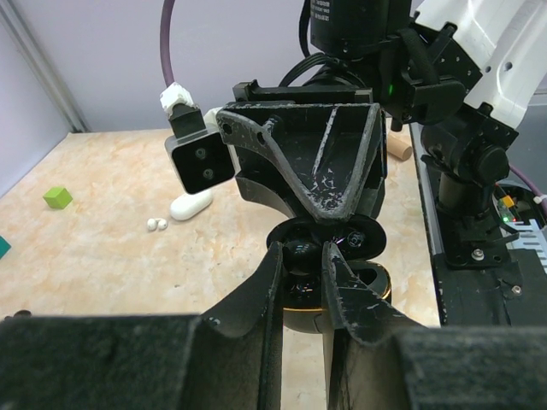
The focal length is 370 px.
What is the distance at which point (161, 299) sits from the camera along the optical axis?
45.2 centimetres

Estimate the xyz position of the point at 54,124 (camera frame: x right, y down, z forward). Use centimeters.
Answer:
(-46.8, -17.4, 82.9)

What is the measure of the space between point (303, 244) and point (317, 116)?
91 mm

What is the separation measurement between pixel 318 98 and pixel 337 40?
0.066 meters

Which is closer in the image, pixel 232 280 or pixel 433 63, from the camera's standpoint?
pixel 433 63

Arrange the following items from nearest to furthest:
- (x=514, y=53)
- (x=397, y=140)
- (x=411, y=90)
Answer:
(x=411, y=90) < (x=514, y=53) < (x=397, y=140)

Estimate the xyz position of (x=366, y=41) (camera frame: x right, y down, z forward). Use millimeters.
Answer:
(66, -116, 255)

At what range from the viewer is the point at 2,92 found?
2.351 ft

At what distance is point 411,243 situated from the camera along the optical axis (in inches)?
17.40

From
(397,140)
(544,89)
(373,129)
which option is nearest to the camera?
(373,129)

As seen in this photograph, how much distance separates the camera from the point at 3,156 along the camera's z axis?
2.350 ft

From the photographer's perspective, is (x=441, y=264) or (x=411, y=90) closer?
(x=411, y=90)

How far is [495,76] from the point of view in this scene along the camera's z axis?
0.332 m

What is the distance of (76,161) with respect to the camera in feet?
2.423

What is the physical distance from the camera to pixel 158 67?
74.9cm

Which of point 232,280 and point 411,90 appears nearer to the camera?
point 411,90

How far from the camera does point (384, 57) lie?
0.915 ft

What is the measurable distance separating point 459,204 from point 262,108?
0.312 metres

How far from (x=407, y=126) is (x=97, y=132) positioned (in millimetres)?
631

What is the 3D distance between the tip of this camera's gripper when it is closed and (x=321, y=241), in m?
0.010

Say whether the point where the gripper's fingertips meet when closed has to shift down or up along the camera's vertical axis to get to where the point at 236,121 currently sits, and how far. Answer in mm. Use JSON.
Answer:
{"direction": "up", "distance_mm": 69}

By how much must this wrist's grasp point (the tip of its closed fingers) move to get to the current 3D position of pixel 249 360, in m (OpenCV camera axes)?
(-0.017, 0.005, -0.089)

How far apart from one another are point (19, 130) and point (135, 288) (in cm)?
48.8

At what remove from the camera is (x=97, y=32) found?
0.723 m

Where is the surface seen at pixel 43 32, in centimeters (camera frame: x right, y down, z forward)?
(-44.3, -33.3, 74.7)

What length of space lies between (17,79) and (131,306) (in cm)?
56.3

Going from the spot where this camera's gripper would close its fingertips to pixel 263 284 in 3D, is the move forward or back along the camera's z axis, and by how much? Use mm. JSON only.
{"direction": "back", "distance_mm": 48}
